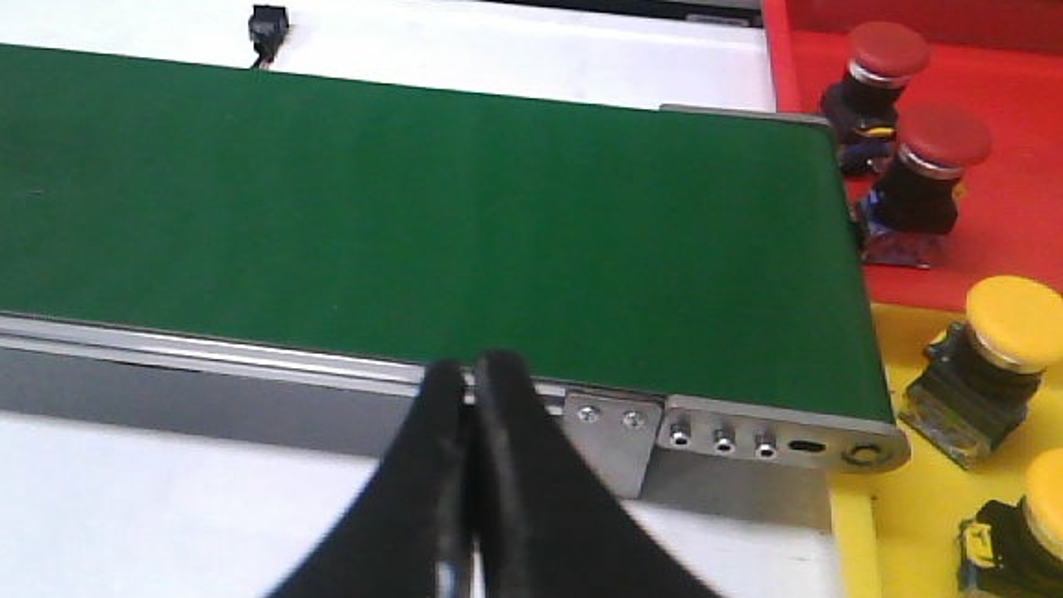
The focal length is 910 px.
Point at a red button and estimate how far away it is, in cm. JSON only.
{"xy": [887, 49], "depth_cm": 42.8}
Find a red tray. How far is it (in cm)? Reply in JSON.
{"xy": [995, 36], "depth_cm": 54.4}
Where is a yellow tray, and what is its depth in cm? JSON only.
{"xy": [897, 517], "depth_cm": 34.9}
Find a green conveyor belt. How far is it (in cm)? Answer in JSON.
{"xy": [662, 252], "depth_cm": 35.2}
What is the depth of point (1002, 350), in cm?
31.7
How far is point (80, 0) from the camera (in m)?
0.583
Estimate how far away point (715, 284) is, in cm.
34.2
